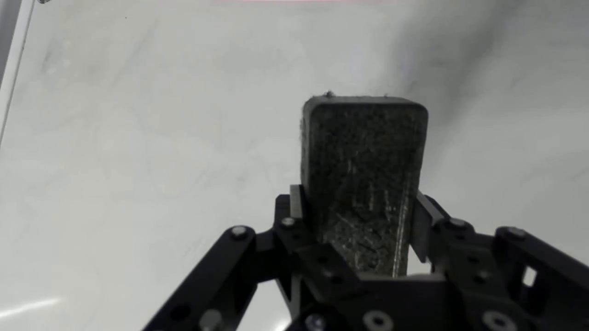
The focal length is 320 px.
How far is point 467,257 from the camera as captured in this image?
0.10m

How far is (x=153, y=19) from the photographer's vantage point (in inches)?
15.54

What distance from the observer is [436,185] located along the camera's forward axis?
0.979 feet

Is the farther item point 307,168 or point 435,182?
point 435,182

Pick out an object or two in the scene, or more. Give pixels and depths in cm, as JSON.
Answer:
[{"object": "black block", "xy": [366, 147], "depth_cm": 14.0}]

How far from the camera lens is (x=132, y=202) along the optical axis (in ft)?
1.14

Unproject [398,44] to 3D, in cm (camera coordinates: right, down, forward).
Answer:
(11.4, -12.7, 33.1)

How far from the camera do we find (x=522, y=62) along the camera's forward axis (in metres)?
0.31

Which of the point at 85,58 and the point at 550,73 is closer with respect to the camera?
the point at 550,73

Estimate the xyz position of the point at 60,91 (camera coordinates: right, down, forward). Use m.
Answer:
(-0.287, -0.093, 0.395)

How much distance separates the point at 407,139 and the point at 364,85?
8.03 inches

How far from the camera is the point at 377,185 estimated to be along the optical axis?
0.14m

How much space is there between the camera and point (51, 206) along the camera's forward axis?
36.2 cm

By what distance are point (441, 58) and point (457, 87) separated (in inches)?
1.38

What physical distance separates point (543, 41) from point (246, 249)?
360 millimetres

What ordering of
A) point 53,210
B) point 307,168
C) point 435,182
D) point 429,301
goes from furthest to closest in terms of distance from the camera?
point 53,210
point 435,182
point 307,168
point 429,301

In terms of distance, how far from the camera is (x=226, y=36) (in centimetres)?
37.1

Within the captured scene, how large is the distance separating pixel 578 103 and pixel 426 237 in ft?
0.90
